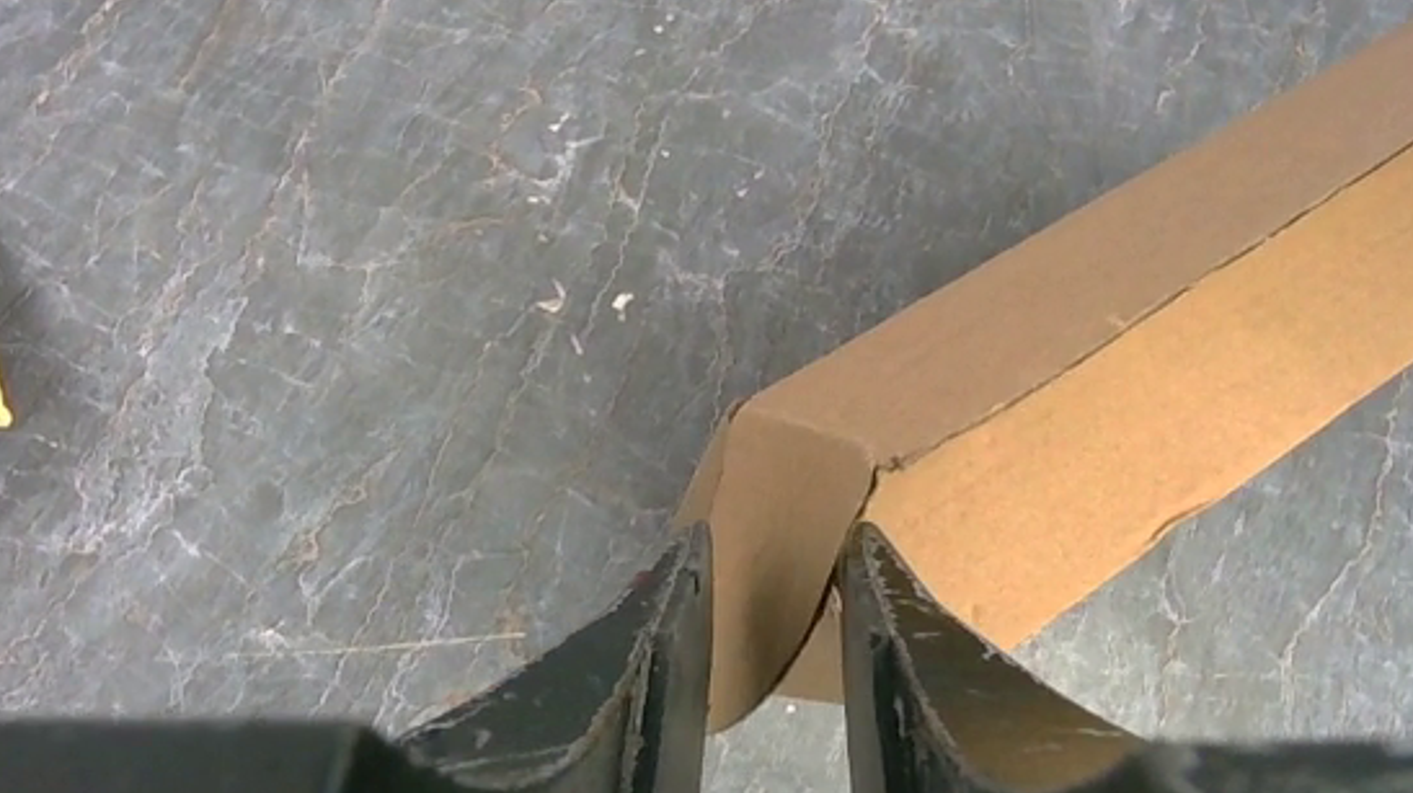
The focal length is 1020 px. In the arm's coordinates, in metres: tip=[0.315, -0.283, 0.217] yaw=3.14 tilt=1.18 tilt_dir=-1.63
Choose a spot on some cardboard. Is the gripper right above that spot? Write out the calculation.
Cardboard: pixel (1086, 391)
Going straight down, the gripper lands at: (767, 559)
Error right in the picture ≈ 0.055 m
Error up in the picture ≈ 0.029 m
Picture right, in the arm's axes = (cos(yaw), sin(yaw)) = (cos(3.14), sin(3.14)) = (-1.000, 0.002)
Picture up, in the arm's axes = (-sin(yaw), cos(yaw)) = (-0.002, -1.000)
Move = error right × picture right + error up × picture up = 0.055 × (-1.000, 0.002) + 0.029 × (-0.002, -1.000) = (-0.055, -0.029) m
New position = tip + move = (0.315, -0.283) + (-0.055, -0.029) = (0.260, -0.312) m
Distance to move = √((-0.055)² + (-0.029)²) = 0.062 m
Lined up (within 0.02 m)? 0.062 ≥ 0.02, so no
